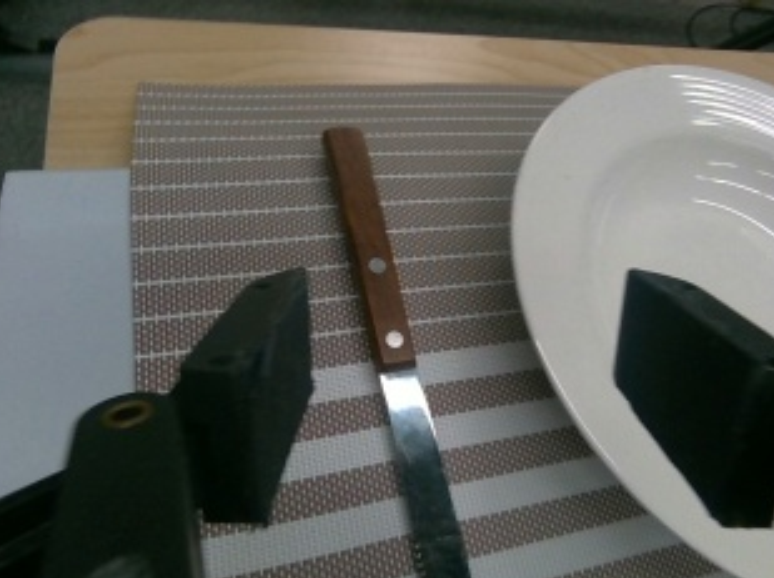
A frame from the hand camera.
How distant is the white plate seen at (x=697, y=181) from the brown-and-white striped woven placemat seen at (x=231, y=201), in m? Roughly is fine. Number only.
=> 0.20
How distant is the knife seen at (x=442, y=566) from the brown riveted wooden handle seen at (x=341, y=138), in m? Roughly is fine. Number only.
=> 0.15
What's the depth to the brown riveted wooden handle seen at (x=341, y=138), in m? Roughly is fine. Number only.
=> 0.21
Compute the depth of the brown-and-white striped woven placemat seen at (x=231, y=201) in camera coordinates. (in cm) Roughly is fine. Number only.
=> 20
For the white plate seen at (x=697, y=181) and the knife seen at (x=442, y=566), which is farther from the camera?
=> white plate
